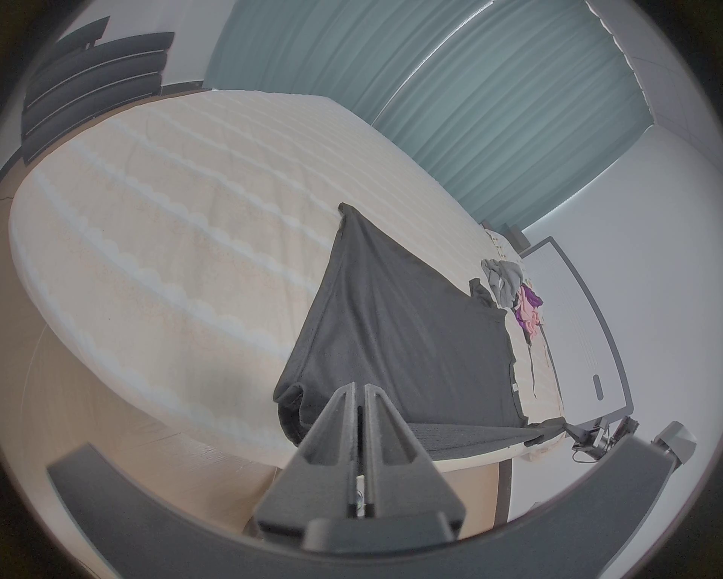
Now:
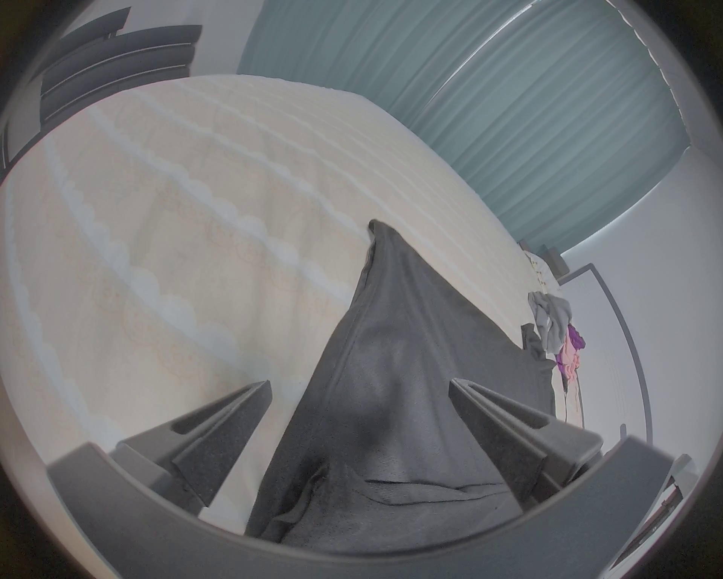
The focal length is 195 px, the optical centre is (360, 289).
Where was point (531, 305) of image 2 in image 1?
[484, 270]
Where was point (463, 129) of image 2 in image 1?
[423, 122]
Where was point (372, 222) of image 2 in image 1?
[340, 204]
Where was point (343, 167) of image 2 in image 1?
[318, 170]
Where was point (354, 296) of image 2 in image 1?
[333, 245]
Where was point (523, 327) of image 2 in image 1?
[471, 281]
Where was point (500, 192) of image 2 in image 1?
[460, 177]
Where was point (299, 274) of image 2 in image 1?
[302, 234]
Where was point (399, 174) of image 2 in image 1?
[360, 171]
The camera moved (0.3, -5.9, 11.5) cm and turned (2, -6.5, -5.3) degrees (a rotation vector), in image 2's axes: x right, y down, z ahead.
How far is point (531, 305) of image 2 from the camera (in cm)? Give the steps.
Match in image 1: (484, 270)
Lens distortion: too large to triangulate
Estimated depth ≈ 52.8 cm
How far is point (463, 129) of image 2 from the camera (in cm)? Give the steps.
Match in image 1: (423, 122)
Lens distortion: too large to triangulate
Estimated depth ≈ 102.5 cm
